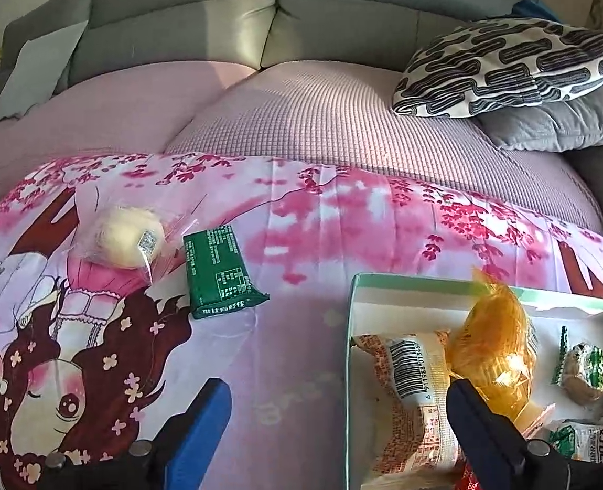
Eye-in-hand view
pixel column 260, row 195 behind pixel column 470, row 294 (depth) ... 104 mm.
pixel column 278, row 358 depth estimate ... 199 mm.
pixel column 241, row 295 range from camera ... 211 mm.
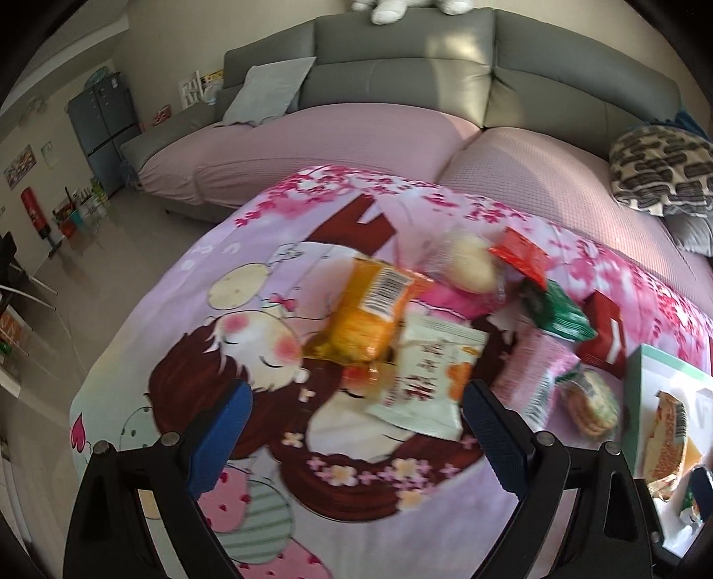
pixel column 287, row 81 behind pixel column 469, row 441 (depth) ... 686 mm.
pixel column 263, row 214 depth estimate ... 334 mm.
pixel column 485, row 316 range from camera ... 220 mm.
